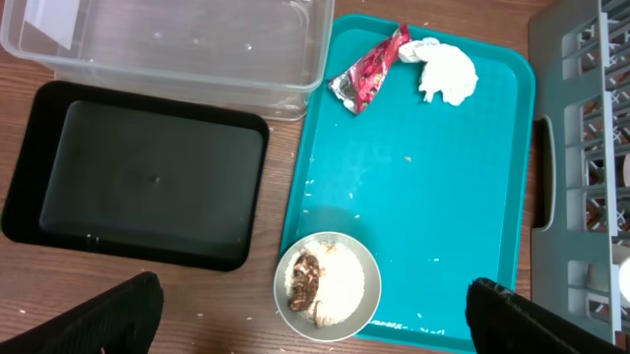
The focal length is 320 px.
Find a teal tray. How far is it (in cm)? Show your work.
Pixel: (429, 207)
Opposite edges: (296, 163), (522, 207)
Span in the image = √((522 − 296)² + (207 − 163)²) = 230 px
Physical span ≈ 30.6 cm
Depth = focal length × physical span / span in the image = 320 × 30.6 / 230 = 42.6 cm
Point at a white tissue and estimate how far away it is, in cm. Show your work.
Pixel: (449, 75)
Opposite edges: (423, 39), (461, 102)
Span in the image = √((461 − 423)² + (102 − 39)²) = 74 px
Physical span ≈ 9.6 cm
Depth = focal length × physical span / span in the image = 320 × 9.6 / 74 = 41.5 cm
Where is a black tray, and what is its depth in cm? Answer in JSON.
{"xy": [136, 181], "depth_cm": 39.2}
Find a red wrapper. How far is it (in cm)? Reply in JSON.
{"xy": [355, 87], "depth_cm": 41.0}
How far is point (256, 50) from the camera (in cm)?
42.5
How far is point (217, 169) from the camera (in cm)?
40.2
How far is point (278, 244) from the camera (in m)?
0.399
